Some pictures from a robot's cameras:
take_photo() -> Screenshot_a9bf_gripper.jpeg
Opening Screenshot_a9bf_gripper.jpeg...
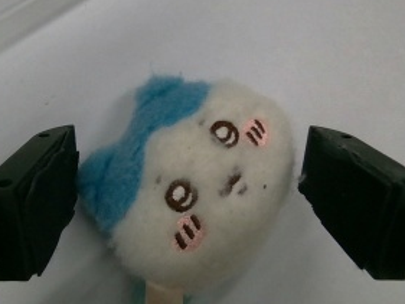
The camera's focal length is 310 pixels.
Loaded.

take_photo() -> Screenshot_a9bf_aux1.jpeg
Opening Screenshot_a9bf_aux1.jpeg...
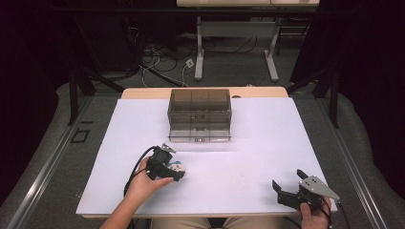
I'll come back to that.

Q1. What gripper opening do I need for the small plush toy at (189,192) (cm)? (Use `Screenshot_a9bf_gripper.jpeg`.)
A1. 4.8

